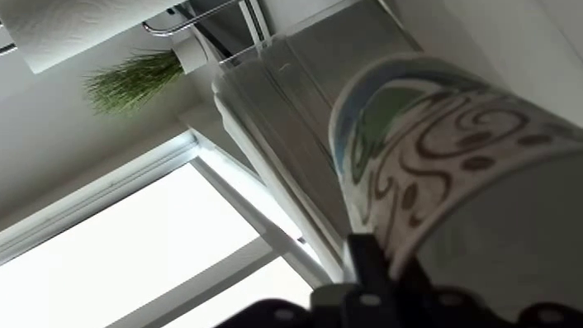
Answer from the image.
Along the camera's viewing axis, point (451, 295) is 12.9 cm out.
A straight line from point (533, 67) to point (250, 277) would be 73.0 cm long.
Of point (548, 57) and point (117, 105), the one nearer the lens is point (548, 57).
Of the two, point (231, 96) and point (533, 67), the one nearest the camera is point (533, 67).
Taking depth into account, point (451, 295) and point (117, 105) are 169.6 cm apart.
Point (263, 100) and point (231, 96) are 3.3 cm apart.
